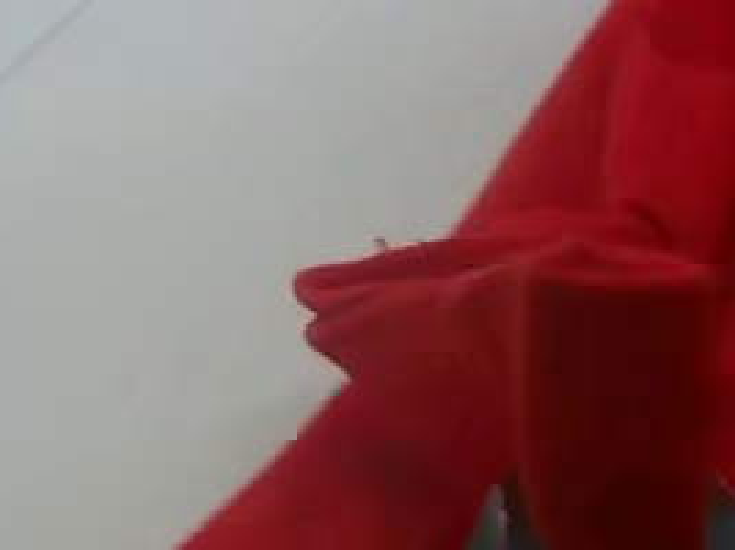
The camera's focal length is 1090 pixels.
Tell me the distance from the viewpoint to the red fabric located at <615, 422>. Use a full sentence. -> The photo places the red fabric located at <615, 422> at a depth of 6.3 centimeters.
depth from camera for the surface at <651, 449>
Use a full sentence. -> The surface at <651, 449> lies at roughly 6.3 centimeters from the camera.
